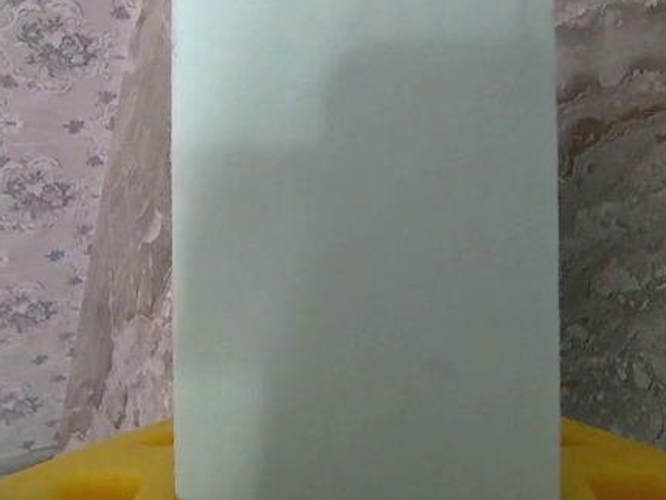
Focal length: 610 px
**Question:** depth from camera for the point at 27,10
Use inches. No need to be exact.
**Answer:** About 15 in.

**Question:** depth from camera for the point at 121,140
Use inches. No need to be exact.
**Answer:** About 16 in.

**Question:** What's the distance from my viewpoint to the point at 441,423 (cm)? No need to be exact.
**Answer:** About 6 cm from the camera.

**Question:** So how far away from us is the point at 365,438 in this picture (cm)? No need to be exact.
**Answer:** Somewhere near 6 cm.

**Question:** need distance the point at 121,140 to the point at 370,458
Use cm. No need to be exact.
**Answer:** Roughly 38 cm in a straight line.

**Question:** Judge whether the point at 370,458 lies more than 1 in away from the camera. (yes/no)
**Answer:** yes

